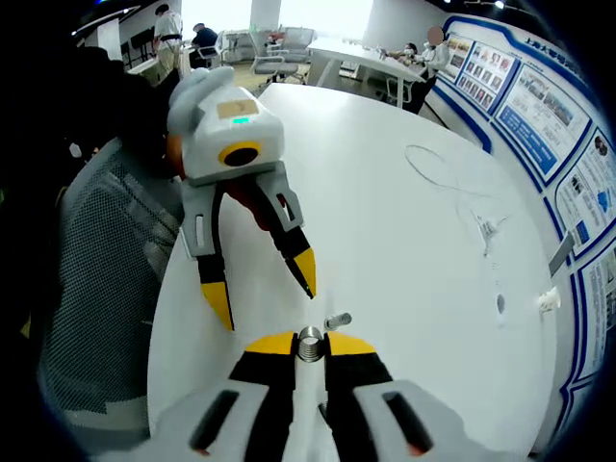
If I drew a straight line from point (x=356, y=323) to point (x=189, y=166), how long would it be (centimetres)? Round it. Spell it out.
twenty-four centimetres
Quick one: how much further out is point (x=482, y=221) than point (x=189, y=166) (centimetres)? Round it. Spell it out.
twenty-four centimetres
what depth is point (x=269, y=269) at
In centimetres, please. Round it. Spell it out.
twenty-five centimetres
Which object, point (x=251, y=329) or point (x=327, y=269), has more distance to the camera?
point (x=327, y=269)
From this vantage point, how far off is point (x=155, y=332) (centimetres)? Round it. Spell it out.
eighteen centimetres
